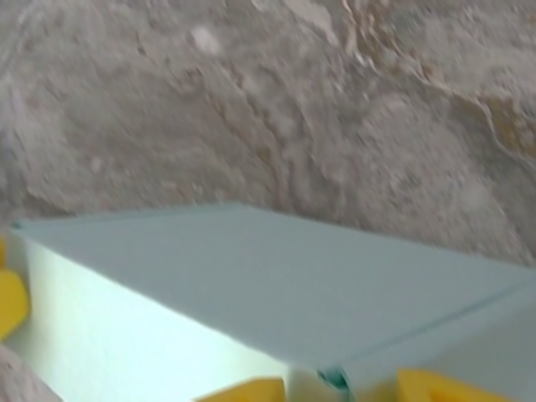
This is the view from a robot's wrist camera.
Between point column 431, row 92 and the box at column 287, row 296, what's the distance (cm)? 13.0
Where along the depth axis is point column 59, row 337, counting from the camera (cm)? 16.7
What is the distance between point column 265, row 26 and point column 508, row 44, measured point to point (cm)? 14.1
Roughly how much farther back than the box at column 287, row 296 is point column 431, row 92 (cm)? 9.0
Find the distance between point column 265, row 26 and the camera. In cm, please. 30.4
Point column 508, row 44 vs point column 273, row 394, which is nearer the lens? point column 273, row 394
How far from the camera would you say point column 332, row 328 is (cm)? 11.3
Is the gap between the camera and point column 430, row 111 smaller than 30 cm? yes
